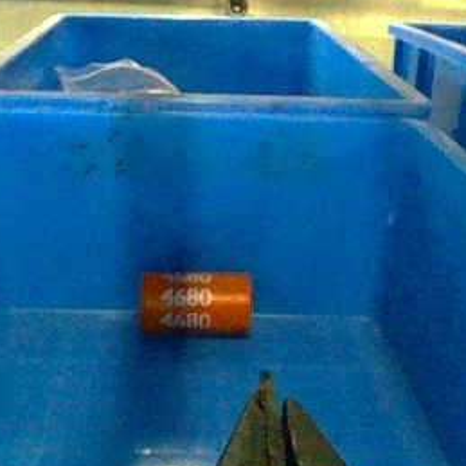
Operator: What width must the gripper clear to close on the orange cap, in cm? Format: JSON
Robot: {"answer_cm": 4.3}
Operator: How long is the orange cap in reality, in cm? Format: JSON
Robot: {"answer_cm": 7.7}
